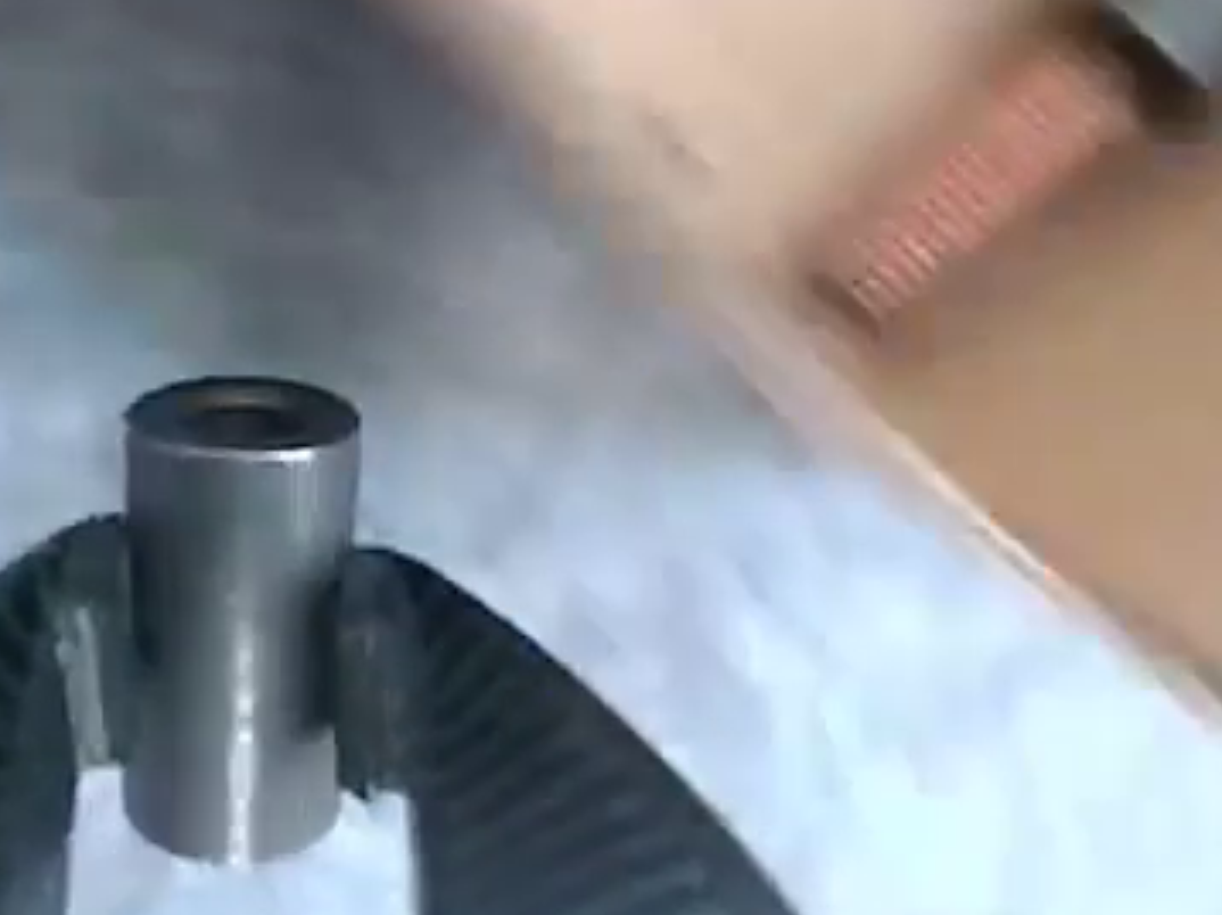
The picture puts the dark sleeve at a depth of four inches.
